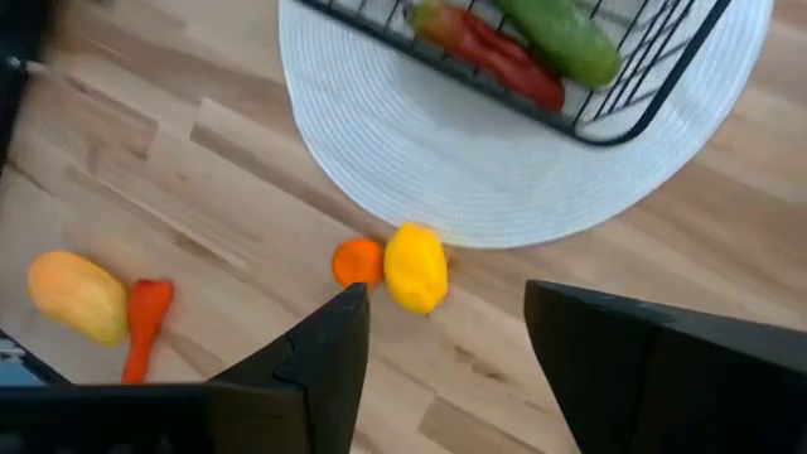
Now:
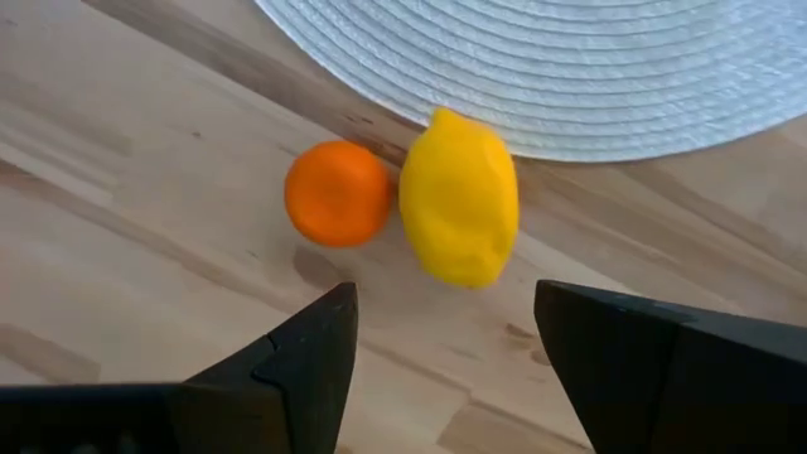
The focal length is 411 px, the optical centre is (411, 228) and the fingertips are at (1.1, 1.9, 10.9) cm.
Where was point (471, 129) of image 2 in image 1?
[420, 229]
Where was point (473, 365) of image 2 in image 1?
[436, 372]
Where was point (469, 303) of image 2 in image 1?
[433, 331]
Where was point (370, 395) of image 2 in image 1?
[373, 391]
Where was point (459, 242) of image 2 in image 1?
[409, 284]
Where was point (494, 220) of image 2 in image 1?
[426, 273]
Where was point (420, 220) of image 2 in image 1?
[391, 273]
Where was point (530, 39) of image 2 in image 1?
[454, 187]
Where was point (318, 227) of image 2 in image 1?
[346, 280]
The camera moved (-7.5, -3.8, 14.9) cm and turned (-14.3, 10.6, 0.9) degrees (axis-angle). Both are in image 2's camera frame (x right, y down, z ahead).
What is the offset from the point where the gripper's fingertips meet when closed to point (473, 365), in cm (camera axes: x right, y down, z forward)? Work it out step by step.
Match in image 1: (436, 372)
Lens distortion: small
Without the rotation = (436, 372) rotated by (14.3, -10.6, -0.9) degrees = (361, 264)
Disparity in x = 361 - 473 = -112 px
Pixels from centre = 361 - 411 = -50 px
Depth = (focal length × move right - pixels from centre × move ahead) / disparity = (411 × (-7.5) - (-50) × 14.9) / (-112) = (-3082.5 - (-745)) / (-112) = -2337.5 / (-112) = 20.9 cm
Right of the camera = (x - centre x) × depth / focal length = (473 - 411) × 20.9 / 411 = 3.2 cm
Down from the camera = (y - centre y) × depth / focal length = (365 - 228) × 20.9 / 411 = 7.0 cm
From the fingertips = (right, down, depth) - fingertips = (3.2, 7.0, 20.9) - (1.1, 1.9, 10.9) = (2.1, 5.1, 10.0) cm
Between the fingers? no
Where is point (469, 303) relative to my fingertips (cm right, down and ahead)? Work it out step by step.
Match in image 1: (433, 331)
Lens distortion: small
Without the rotation = (433, 331) rotated by (14.3, -10.6, -0.9) degrees = (358, 227)
Disparity in x = 358 - 469 = -111 px
Pixels from centre = 358 - 411 = -53 px
Depth = (focal length × move right - pixels from centre × move ahead) / disparity = (411 × (-7.5) - (-53) × 14.9) / (-111) = (-3082.5 - (-789.7)) / (-111) = -2292.8 / (-111) = 20.7 cm
Right of the camera = (x - centre x) × depth / focal length = (469 - 411) × 20.7 / 411 = 2.9 cm
Down from the camera = (y - centre y) × depth / focal length = (303 - 228) × 20.7 / 411 = 3.8 cm
From the fingertips = (right, down, depth) - fingertips = (2.9, 3.8, 20.7) - (1.1, 1.9, 10.9) = (1.8, 1.9, 9.8) cm
Between the fingers? no
